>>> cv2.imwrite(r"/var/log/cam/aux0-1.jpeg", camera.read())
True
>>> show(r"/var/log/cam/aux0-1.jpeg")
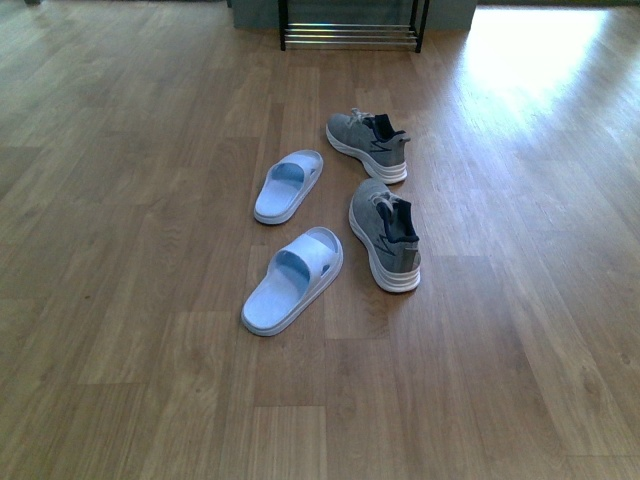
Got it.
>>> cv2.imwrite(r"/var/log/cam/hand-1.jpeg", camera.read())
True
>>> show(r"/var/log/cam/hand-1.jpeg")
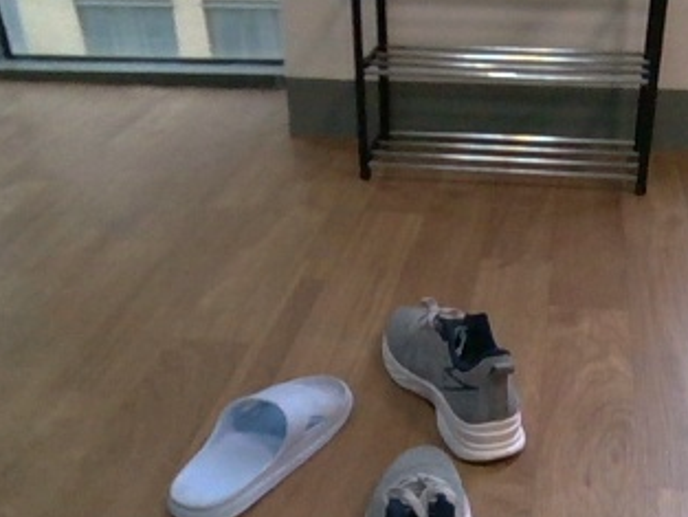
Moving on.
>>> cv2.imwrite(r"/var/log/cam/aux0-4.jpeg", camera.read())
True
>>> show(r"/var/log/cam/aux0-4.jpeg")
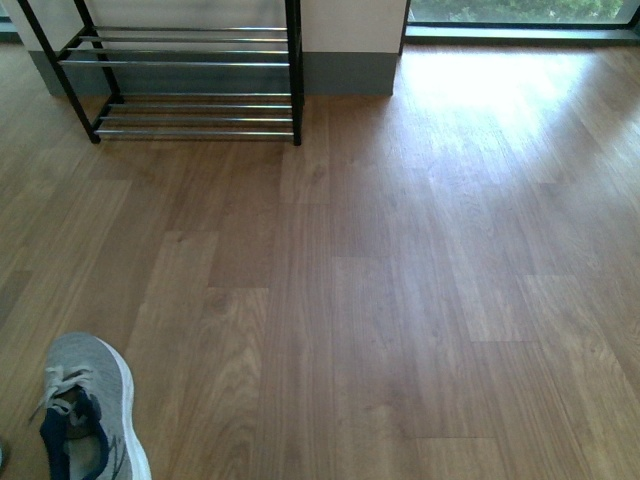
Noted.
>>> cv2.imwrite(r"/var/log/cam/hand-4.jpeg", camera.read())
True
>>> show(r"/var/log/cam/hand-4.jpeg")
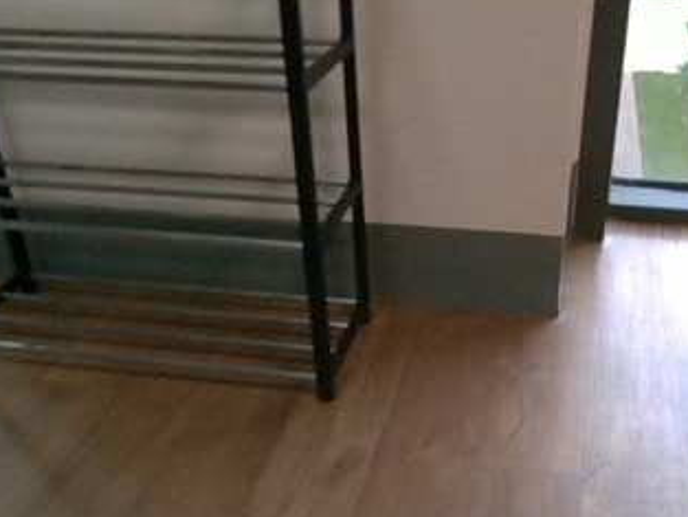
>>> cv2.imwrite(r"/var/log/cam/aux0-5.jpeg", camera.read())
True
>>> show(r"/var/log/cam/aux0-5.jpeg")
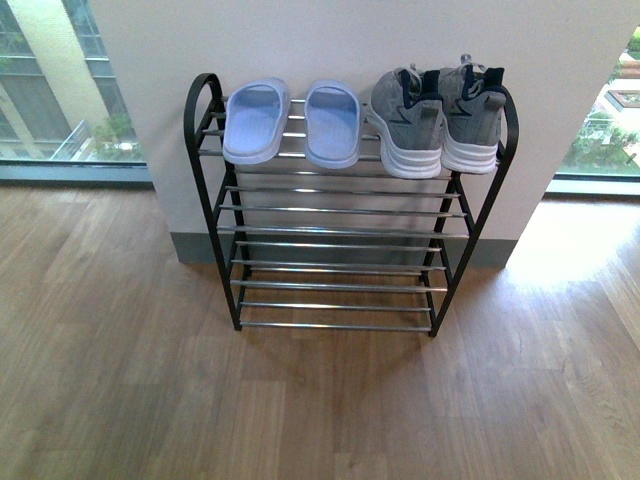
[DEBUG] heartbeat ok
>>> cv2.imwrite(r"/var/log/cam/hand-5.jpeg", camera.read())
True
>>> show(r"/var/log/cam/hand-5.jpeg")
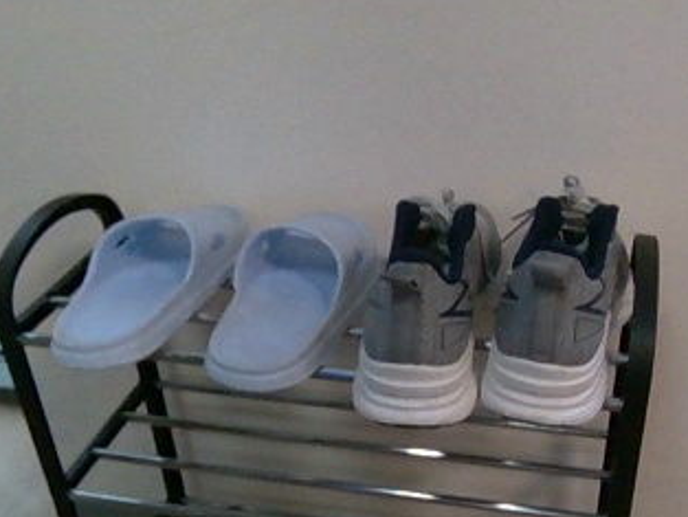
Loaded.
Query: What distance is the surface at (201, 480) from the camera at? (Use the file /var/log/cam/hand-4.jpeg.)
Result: Around 0.89 m
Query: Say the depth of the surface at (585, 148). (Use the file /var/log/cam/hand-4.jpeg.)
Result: Around 1.34 m
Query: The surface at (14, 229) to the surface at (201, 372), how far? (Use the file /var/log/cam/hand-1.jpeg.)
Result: Around 0.58 m
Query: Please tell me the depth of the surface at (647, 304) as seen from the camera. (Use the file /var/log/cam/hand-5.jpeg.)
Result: Around 0.54 m
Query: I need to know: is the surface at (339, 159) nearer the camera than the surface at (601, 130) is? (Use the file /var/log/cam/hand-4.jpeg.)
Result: Yes
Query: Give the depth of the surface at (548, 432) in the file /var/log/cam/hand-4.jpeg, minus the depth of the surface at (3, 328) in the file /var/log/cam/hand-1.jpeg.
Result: -0.26 m
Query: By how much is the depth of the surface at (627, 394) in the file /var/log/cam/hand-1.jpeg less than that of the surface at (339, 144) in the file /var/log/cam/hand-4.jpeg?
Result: 0.15 m
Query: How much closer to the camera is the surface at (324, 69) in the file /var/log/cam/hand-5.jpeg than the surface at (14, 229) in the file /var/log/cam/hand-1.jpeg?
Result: 0.80 m
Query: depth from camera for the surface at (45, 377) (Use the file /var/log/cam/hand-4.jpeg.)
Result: Around 1.08 m
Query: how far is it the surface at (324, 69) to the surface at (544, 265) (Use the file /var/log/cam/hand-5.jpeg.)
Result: Around 0.24 m
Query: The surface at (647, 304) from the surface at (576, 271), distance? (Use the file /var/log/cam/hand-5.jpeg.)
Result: Around 0.05 m
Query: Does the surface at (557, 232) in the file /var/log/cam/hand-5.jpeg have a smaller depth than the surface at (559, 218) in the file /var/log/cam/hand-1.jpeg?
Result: Yes
